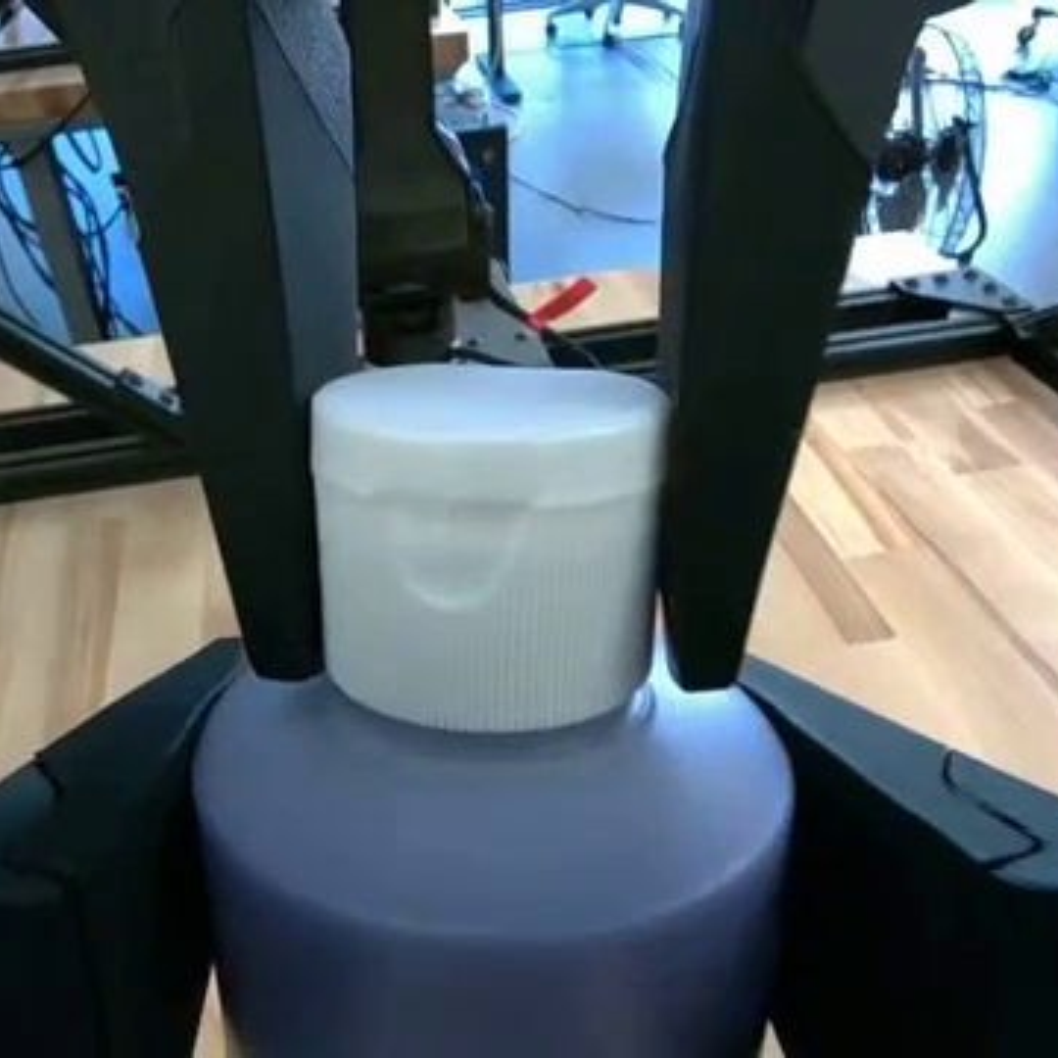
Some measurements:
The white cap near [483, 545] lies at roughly 6 centimetres from the camera.
